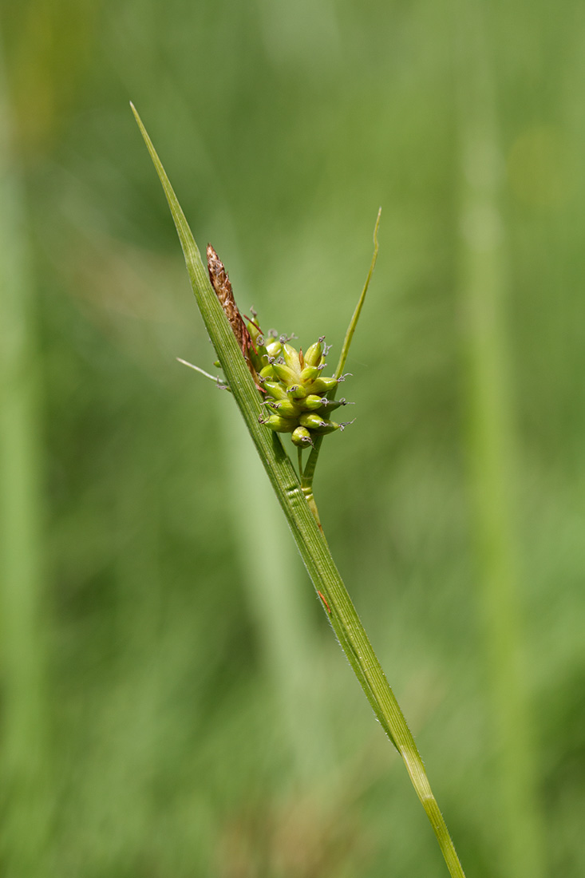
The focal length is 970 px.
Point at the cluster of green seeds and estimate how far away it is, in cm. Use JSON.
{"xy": [294, 387], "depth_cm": 7.2}
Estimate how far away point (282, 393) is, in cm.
7.3
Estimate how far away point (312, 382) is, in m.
0.073
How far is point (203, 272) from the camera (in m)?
0.069
